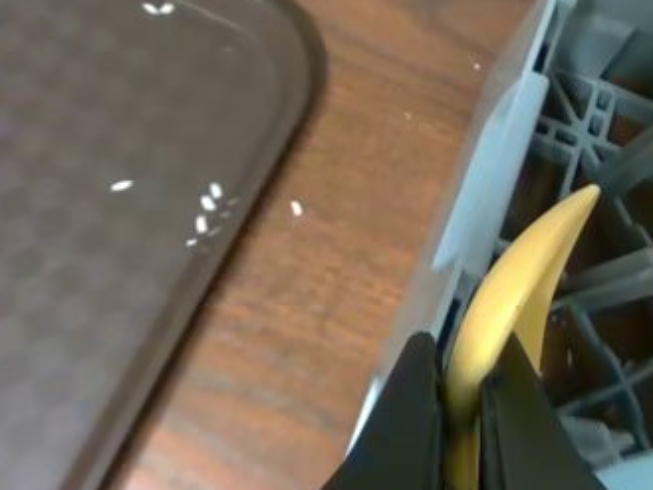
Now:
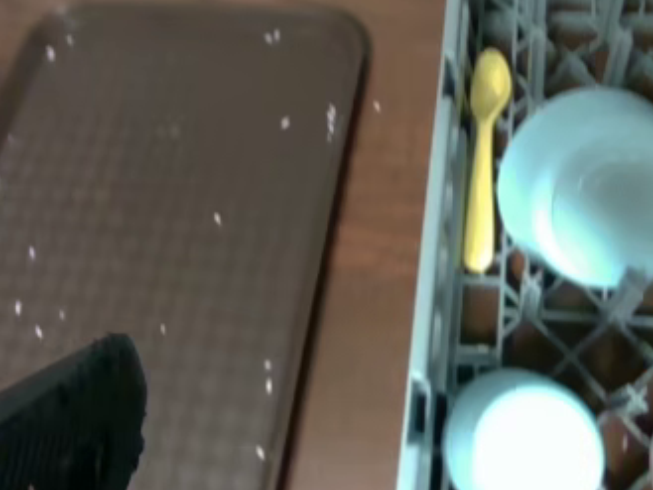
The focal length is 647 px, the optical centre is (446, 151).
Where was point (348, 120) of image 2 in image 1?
[241, 219]
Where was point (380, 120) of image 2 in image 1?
[294, 231]
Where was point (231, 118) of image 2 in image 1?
[26, 135]
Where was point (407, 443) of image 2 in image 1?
out of view
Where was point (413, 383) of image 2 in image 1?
out of view
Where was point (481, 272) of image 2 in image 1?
out of view
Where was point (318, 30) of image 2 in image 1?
[243, 26]
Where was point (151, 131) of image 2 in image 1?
out of view
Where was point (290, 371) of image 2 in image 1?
out of view
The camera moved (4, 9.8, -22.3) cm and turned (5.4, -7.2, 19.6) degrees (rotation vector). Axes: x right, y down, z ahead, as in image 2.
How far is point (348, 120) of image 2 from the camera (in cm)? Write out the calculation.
Match in image 1: (241, 219)
Lens distortion: small
Without the rotation = (241, 219) rotated by (-5.4, 7.2, -19.6) degrees = (367, 329)
Shift in y = 329 - 120 = 209 px
Pixels from centre = 329 - 151 = 178 px
Depth = (focal length × move down - pixels from centre × move ahead) / shift = (647 × 9.8 - 178 × (-22.3)) / 209 = (6340.6 - (-3969.4)) / 209 = 10310 / 209 = 49.3 cm
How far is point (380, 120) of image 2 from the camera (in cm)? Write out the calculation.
Match in image 1: (294, 231)
Lens distortion: small
Without the rotation = (294, 231) rotated by (-5.4, 7.2, -19.6) degrees = (420, 324)
Shift in y = 324 - 120 = 204 px
Pixels from centre = 324 - 151 = 173 px
Depth = (focal length × move down - pixels from centre × move ahead) / shift = (647 × 9.8 - 173 × (-22.3)) / 204 = (6340.6 - (-3857.9)) / 204 = 10198.5 / 204 = 50.0 cm
